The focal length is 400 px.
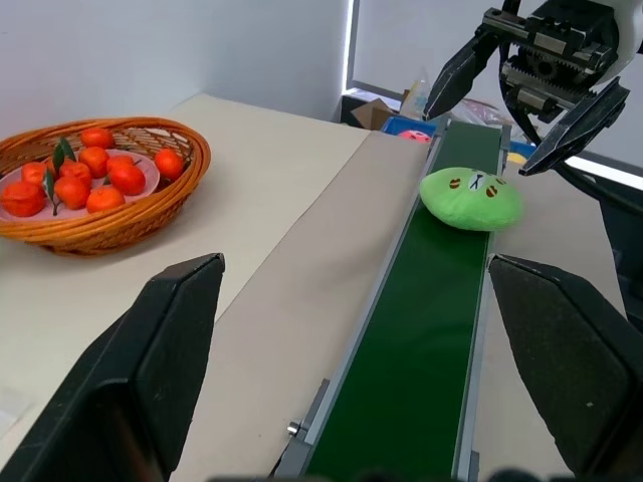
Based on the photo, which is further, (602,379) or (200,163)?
(200,163)

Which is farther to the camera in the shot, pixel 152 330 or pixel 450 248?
pixel 450 248

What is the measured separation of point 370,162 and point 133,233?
351mm

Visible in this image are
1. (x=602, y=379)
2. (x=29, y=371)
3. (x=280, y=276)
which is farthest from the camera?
(x=280, y=276)

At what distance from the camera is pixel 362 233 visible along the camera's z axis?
466 mm

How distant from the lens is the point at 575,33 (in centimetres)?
20.9

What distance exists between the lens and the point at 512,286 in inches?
3.62

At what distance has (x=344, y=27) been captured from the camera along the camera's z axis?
124.5 centimetres

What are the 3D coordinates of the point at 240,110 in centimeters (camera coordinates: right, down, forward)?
(-15.2, -25.0, 74.2)

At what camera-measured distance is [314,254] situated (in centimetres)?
43.7

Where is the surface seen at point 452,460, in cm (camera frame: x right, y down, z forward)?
(7.1, 11.8, 21.3)

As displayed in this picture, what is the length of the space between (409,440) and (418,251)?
0.543 feet

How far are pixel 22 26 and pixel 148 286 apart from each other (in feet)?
1.90

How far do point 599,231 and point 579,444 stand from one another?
507mm

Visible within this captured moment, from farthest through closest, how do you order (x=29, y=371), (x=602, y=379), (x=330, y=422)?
(x=29, y=371) > (x=330, y=422) > (x=602, y=379)

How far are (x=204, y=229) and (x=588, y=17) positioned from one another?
0.40m

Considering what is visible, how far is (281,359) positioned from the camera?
0.34m

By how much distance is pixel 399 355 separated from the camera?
0.26 meters

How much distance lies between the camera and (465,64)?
9.36 inches

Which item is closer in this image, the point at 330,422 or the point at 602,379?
the point at 602,379

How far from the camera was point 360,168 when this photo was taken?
584 millimetres

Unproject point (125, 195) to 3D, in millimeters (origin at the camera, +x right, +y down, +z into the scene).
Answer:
(-228, -56, 457)

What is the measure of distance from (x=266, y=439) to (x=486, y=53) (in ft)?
0.99
